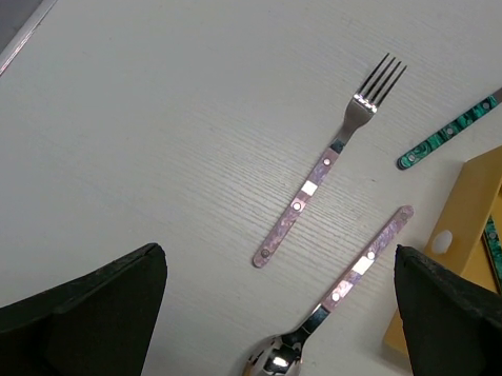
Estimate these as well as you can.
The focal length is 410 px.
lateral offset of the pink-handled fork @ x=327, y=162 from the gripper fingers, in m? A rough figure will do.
0.03 to the right
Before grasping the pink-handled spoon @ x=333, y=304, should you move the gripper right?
yes
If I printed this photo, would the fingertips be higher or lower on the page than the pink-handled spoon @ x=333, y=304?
higher
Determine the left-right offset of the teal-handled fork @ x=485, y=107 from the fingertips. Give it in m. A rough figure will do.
0.18 to the right
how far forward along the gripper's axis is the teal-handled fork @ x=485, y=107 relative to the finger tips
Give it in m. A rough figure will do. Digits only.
0.23
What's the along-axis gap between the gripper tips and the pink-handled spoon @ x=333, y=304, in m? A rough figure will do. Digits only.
0.07
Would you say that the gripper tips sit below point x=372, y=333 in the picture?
no
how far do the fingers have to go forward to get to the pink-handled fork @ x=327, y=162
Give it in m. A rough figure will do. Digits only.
0.17
